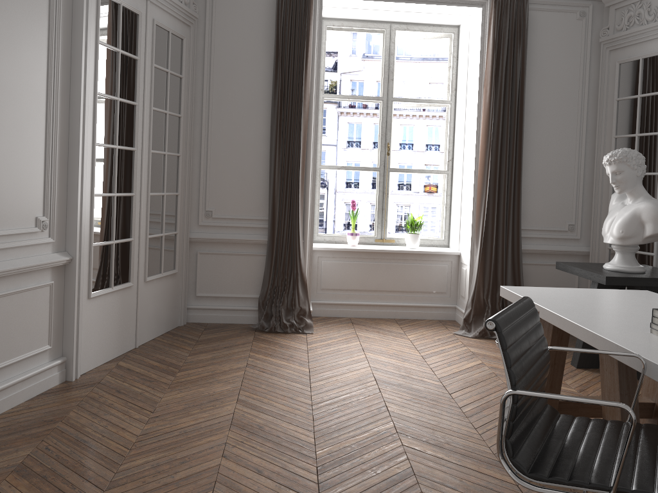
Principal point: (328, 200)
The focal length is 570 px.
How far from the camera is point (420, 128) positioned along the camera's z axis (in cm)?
879

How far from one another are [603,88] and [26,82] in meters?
4.68

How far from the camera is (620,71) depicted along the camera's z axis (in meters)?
5.07

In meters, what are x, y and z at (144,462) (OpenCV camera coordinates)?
(-0.84, 1.20, 2.59)

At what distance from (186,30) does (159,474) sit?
3.61m

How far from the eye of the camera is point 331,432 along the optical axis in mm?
2992

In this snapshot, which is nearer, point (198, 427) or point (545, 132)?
point (198, 427)

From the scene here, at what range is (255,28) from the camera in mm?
5146

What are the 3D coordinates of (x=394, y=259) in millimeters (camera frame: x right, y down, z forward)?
(648, 589, 5643)

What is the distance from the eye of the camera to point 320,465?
104 inches

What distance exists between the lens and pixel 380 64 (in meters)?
8.77

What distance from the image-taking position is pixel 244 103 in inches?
203

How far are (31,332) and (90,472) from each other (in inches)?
44.6

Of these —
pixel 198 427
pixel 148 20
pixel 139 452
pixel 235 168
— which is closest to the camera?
pixel 139 452

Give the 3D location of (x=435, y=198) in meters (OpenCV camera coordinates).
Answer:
(1.64, -0.04, 8.79)

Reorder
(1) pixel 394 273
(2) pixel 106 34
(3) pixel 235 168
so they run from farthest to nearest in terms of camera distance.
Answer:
(1) pixel 394 273 → (3) pixel 235 168 → (2) pixel 106 34

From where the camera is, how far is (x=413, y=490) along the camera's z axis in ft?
8.03

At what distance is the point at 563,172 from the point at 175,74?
363 cm

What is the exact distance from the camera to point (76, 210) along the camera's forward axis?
3.54m

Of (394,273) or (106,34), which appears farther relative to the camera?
(394,273)

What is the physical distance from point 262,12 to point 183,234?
2.12m

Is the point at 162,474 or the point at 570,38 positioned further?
the point at 570,38

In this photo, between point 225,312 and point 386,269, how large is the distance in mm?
1613
